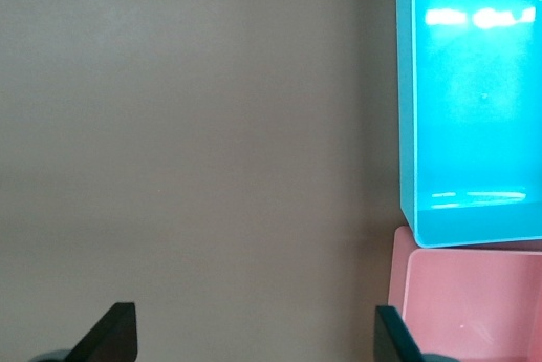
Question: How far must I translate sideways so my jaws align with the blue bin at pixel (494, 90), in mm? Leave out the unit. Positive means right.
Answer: 264

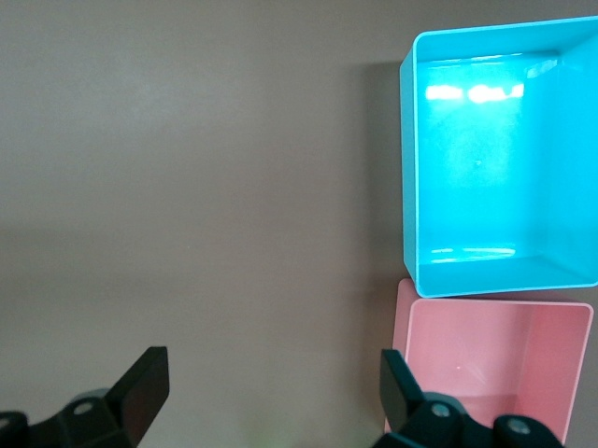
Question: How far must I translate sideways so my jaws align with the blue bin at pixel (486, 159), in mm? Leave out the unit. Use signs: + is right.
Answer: 264

